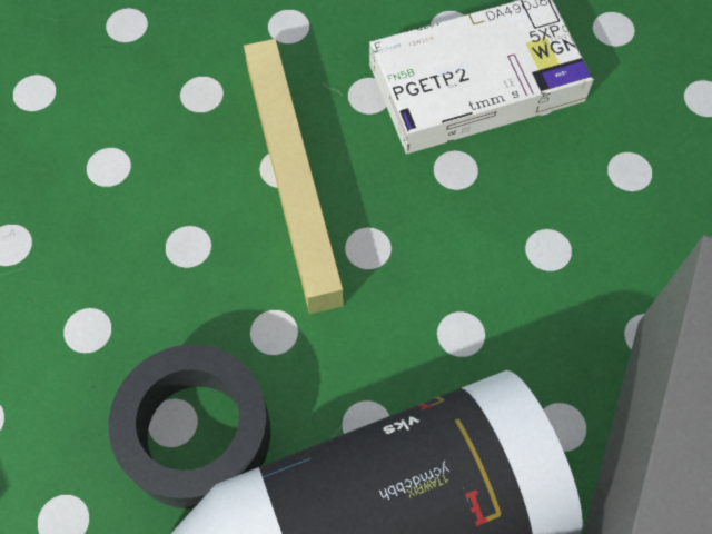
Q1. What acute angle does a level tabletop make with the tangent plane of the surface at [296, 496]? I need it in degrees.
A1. 23

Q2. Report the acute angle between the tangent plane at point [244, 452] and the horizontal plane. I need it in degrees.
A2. 0

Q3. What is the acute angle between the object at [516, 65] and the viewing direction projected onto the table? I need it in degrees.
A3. 72

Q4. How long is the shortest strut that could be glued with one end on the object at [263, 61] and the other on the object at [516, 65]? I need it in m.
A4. 0.034

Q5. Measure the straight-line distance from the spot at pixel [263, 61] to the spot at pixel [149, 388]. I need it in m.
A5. 0.130

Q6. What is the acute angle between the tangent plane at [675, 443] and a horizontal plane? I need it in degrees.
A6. 0

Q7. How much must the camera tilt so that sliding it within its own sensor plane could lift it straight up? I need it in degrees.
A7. 66

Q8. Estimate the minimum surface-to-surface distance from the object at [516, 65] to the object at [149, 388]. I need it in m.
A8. 0.102

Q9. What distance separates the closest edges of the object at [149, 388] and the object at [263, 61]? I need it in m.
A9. 0.031

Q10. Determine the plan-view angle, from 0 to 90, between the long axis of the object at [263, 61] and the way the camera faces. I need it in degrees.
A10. 14

